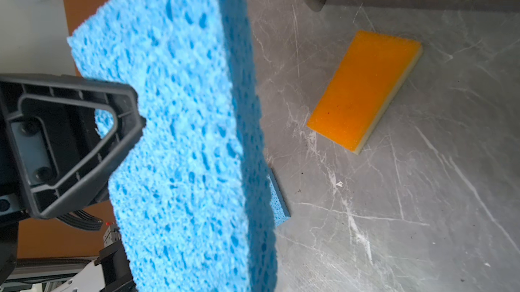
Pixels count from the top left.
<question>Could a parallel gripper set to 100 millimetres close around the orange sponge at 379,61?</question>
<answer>yes</answer>
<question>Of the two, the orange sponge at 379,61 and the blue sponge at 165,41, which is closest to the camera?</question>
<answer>blue sponge</answer>
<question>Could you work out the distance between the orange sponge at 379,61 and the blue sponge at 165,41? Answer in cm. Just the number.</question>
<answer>26.3</answer>
